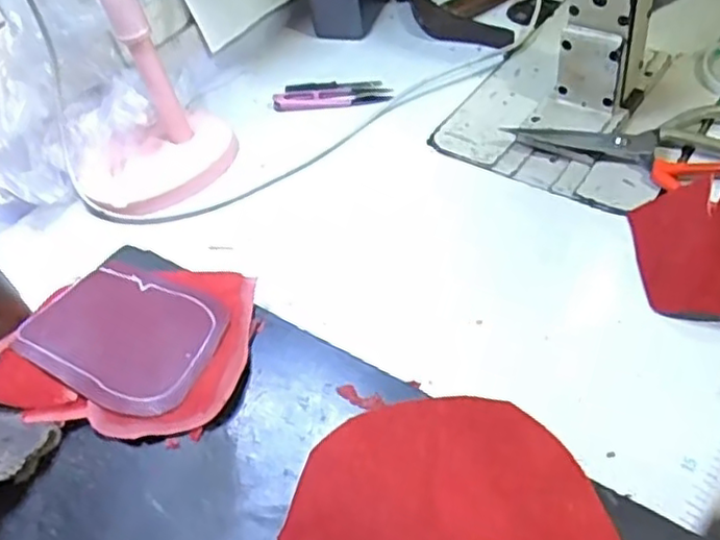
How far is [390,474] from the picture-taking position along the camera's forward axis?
343mm

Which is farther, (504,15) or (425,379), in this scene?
(504,15)

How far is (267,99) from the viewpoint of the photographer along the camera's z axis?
24.13 inches

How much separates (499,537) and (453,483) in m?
0.033

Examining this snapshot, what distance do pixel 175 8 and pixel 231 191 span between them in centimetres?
19.9

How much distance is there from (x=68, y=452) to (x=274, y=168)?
0.884ft

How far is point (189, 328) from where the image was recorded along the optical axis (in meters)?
0.417

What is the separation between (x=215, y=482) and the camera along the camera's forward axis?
1.175 feet

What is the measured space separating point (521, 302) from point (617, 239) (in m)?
0.081

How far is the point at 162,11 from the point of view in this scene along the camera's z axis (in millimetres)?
620

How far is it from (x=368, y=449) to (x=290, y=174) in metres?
0.265

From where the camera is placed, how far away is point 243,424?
1.233ft

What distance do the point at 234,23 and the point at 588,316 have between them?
443 millimetres

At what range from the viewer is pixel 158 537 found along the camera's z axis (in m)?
0.346

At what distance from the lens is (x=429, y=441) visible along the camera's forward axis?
351 millimetres

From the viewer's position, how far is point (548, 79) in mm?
582

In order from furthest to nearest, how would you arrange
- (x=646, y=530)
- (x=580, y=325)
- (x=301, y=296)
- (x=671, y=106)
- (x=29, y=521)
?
(x=671, y=106)
(x=301, y=296)
(x=580, y=325)
(x=29, y=521)
(x=646, y=530)

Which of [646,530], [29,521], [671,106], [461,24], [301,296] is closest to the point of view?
[646,530]

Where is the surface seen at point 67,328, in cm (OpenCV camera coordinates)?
(-17.5, 3.5, 42.5)

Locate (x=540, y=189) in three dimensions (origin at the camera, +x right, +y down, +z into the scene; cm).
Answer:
(13.0, -5.8, 49.9)

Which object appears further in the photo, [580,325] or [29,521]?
[580,325]

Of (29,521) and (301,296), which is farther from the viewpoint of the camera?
(301,296)

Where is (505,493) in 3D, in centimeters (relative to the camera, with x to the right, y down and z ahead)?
(6.8, 10.5, 32.7)
